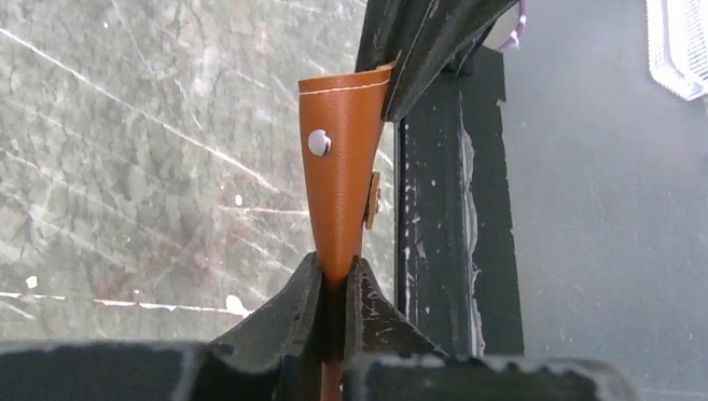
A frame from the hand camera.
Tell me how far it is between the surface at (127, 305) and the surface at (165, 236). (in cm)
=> 5.3 centimetres.
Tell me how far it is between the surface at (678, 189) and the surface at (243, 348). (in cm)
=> 66.6 centimetres.
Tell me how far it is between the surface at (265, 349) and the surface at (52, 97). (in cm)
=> 34.1 centimetres.
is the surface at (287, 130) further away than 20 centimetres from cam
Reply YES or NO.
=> YES.
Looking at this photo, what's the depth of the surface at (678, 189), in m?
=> 0.582 metres.
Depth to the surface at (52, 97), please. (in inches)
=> 13.1 inches.
